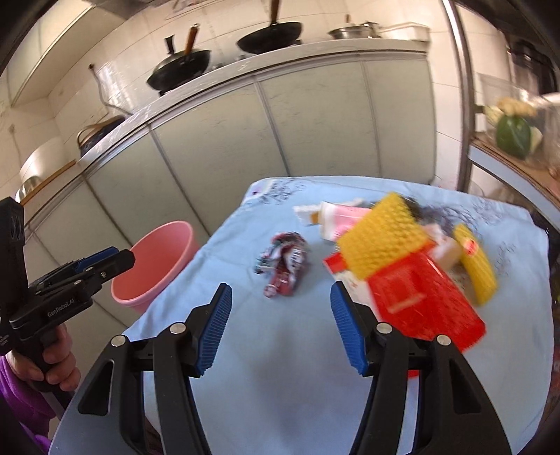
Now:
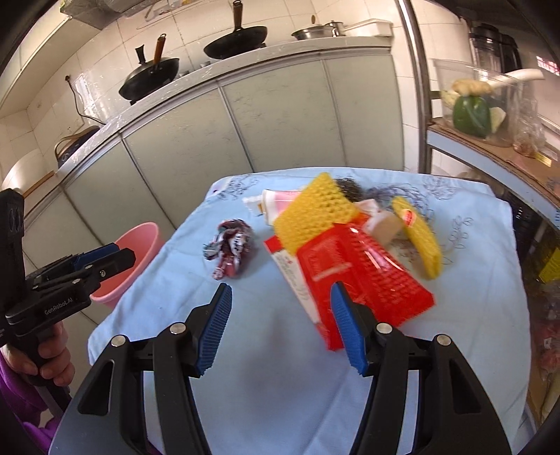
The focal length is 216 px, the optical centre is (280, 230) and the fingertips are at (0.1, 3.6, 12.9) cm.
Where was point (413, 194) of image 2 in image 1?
[465, 217]
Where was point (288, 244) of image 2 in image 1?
[355, 267]
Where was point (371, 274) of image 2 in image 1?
[440, 306]
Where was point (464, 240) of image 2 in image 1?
[508, 267]
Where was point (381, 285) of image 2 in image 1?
[447, 316]
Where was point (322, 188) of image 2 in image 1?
[392, 209]
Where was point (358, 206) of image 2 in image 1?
[426, 231]
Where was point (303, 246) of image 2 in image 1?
[375, 272]
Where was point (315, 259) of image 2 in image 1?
[390, 289]
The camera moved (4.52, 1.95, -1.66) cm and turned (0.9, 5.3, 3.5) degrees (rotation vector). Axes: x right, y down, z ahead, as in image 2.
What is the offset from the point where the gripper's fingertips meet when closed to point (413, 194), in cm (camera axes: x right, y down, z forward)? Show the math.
Same point in image 1: (465, 217)
Lens distortion: too large to triangulate
Depth by eye ≈ 24.7 cm
Right of the camera ≈ 17.9 cm
Down from the camera ≈ -4.8 cm
From the fingertips = (right, down, depth) − fingertips = (17.9, -4.8, 24.7) − (0.1, 3.6, 12.9) = (17.8, -8.4, 11.8) cm
Between the fingers? no
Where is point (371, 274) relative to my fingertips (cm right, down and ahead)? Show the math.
Same point in image 1: (440, 306)
Lens distortion: too large to triangulate
Depth by eye ≈ 14.9 cm
Right of the camera ≈ 6.8 cm
Down from the camera ≈ 3.3 cm
From the fingertips = (right, down, depth) − fingertips = (6.8, 3.3, 14.9) − (0.1, 3.6, 12.9) = (6.7, -0.3, 2.0) cm
Between the fingers? no
